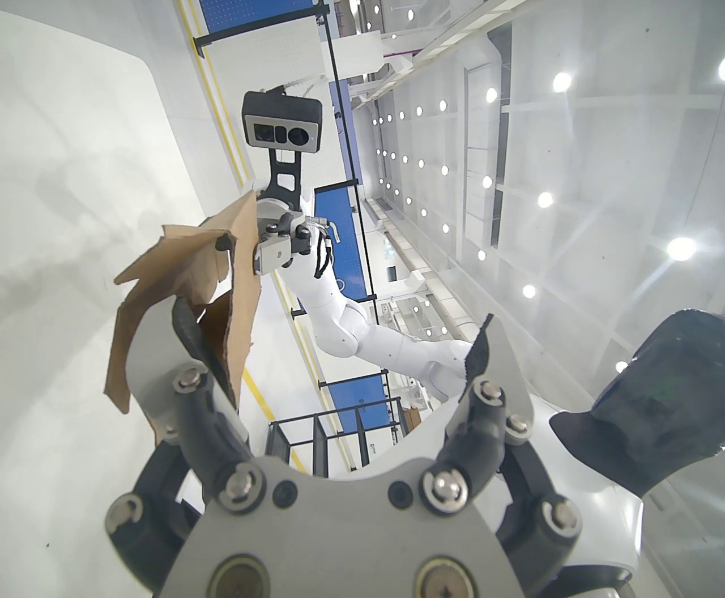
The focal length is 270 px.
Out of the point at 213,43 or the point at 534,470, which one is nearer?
the point at 534,470

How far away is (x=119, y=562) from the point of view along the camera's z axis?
0.251 m

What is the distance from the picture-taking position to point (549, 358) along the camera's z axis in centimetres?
395.7

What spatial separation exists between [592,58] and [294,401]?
4.811m

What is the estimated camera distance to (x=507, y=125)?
12.645 ft

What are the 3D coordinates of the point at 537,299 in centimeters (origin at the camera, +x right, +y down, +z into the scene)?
(293.7, -6.9, 406.8)

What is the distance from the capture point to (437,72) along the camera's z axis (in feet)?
15.850

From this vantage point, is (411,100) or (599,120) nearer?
(599,120)

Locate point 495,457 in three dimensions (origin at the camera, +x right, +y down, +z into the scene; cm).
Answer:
(3.6, 3.7, 6.3)

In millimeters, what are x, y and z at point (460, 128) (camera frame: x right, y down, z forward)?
(2010, -3084, 4630)

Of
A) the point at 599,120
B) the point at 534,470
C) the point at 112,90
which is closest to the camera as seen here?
the point at 534,470

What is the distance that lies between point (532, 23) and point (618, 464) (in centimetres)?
492.2

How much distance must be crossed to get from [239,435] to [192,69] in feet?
9.974

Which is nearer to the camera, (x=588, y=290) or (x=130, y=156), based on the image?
(x=130, y=156)

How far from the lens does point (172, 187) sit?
49.9 cm

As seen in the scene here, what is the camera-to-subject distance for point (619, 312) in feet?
9.502

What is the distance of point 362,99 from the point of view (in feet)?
19.290

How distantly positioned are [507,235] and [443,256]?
195.6 cm

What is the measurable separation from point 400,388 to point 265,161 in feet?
11.104

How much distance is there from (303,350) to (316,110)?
362.0cm

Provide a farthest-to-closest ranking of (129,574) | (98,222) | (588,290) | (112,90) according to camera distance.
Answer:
(588,290) → (112,90) → (98,222) → (129,574)

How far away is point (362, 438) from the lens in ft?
6.616

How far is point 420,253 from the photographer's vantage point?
663.5 cm
